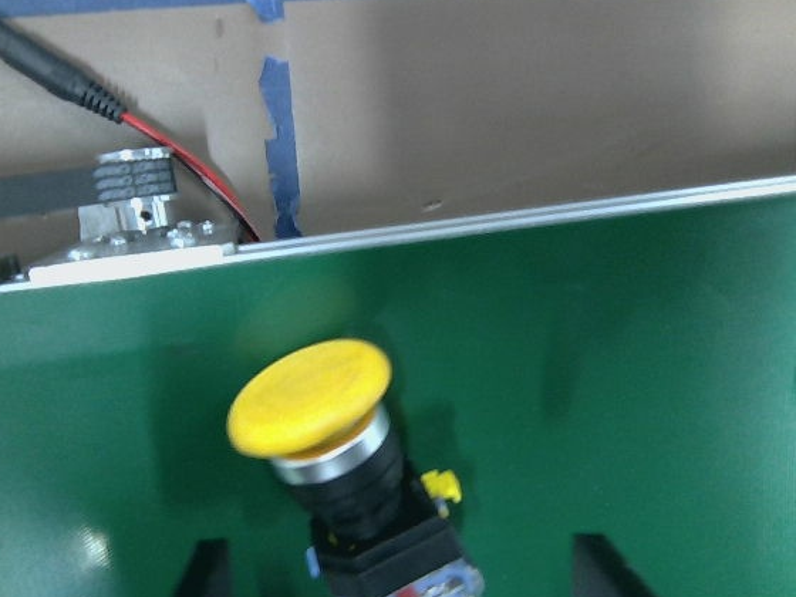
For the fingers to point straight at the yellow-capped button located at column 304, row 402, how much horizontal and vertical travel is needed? Left: 2.1 cm / up: 4.1 cm
